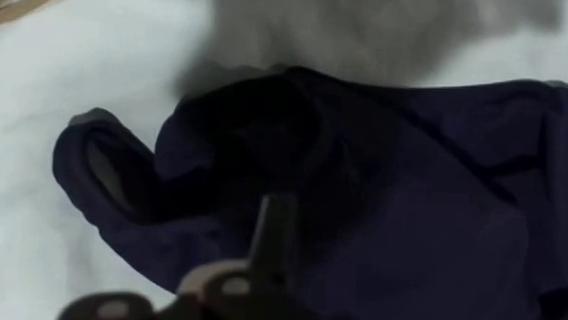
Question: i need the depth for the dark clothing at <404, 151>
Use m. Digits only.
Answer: 0.300

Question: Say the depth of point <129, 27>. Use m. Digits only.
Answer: 0.325

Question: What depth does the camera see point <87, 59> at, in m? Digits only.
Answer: 0.328

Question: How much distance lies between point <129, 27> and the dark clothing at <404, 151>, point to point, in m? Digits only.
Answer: 0.137

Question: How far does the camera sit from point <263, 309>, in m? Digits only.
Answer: 0.112

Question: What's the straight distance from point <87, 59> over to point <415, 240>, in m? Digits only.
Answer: 0.170

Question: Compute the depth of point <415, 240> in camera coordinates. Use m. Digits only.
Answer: 0.280

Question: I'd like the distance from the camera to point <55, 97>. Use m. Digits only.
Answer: 0.332

